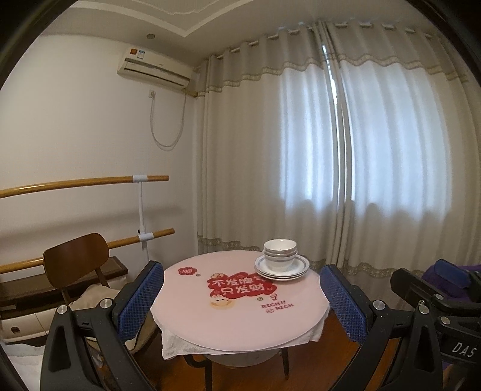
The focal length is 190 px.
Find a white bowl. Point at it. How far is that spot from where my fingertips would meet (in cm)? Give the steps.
Where the fingertips would meet: pixel (240, 258), depth ≈ 13.1 cm
White bowl: pixel (276, 246), depth ≈ 67.1 cm
Ahead = object depth - fingertip depth = 67.1 - 13.1 = 54.0 cm
Right of the fingertips ≈ 13.2 cm
Down from the fingertips ≈ 9.9 cm
Straight-line distance = √(ahead² + right² + down²) = √(54.0² + 13.2² + 9.9²) = 56.5 cm
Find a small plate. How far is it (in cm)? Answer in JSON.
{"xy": [299, 265], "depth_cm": 67.1}
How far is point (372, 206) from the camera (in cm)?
106.4
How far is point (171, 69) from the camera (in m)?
1.511
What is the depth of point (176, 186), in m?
2.026
